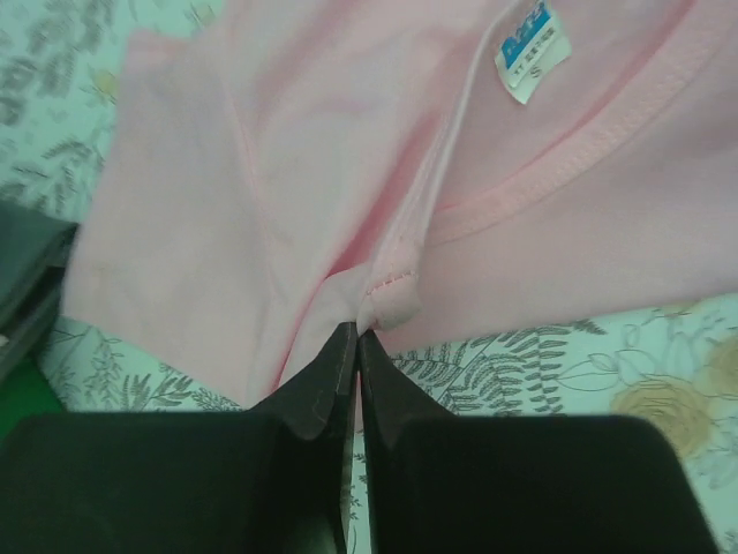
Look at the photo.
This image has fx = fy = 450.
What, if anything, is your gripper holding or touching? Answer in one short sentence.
You are pinching the edge of a pink garment.

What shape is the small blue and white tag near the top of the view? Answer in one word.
Rectangular

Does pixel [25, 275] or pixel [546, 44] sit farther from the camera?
pixel [25, 275]

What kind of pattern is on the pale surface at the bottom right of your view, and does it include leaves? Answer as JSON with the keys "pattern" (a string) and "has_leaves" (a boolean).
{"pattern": "floral", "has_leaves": true}

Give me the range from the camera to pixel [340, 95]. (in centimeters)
19.5

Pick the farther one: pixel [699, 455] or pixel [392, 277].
pixel [699, 455]

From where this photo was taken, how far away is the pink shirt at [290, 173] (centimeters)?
20.5

